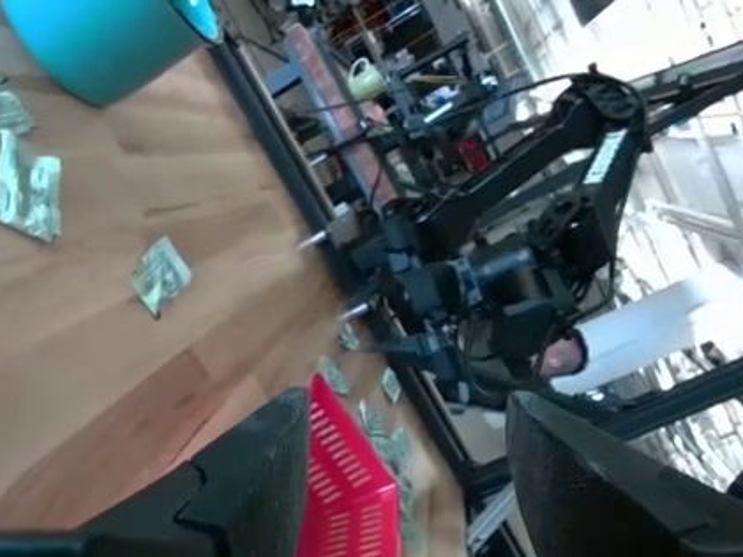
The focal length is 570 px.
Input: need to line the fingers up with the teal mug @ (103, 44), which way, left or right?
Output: Left.
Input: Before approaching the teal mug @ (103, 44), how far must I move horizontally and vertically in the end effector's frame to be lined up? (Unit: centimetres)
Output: Left by 17.4 centimetres and up by 9.8 centimetres.
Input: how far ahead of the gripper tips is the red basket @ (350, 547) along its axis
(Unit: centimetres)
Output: 20.9 centimetres.
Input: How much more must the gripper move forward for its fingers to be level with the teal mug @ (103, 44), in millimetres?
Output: 295 millimetres.
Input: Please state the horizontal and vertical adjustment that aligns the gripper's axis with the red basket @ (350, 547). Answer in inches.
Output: Left by 0.8 inches and down by 8.5 inches.
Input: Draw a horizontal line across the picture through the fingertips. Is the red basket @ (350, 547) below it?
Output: Yes.
